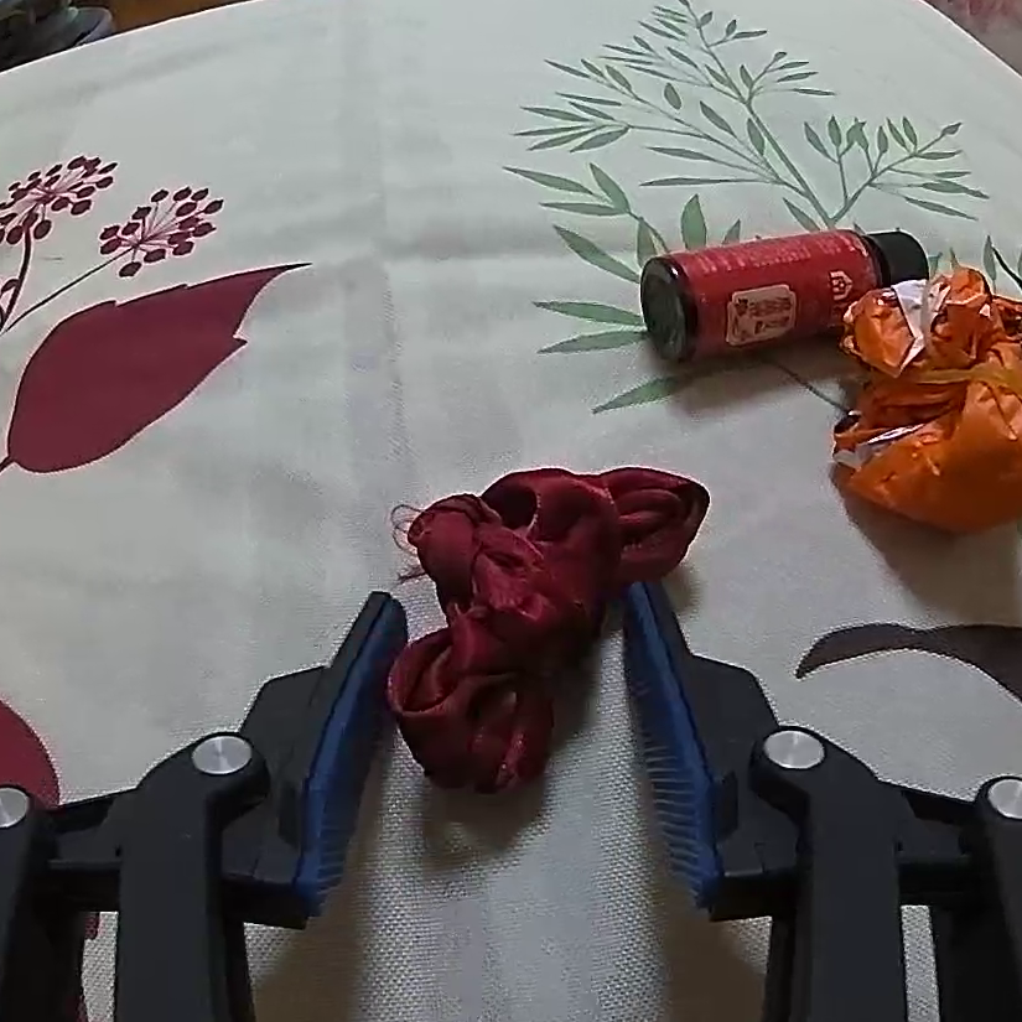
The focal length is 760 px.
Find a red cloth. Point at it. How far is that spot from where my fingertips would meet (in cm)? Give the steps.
Where the fingertips would meet: at (505, 619), depth ≈ 13.1 cm
Red cloth: at (525, 559), depth ≈ 10.9 cm
Forward = object depth - fingertip depth = 10.9 - 13.1 = -2.2 cm
Right of the fingertips ≈ 0.3 cm
Down from the fingertips ≈ -1.5 cm
Distance = √(forward² + right² + down²) = √((-2.2)² + 0.3² + (-1.5)²) = 2.7 cm
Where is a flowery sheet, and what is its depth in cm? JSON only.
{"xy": [37, 430], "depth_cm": 15.9}
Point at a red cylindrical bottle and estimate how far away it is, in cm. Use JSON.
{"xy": [746, 296], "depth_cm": 15.2}
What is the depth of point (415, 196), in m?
0.210
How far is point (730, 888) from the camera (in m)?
0.062
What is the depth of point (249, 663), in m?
0.124
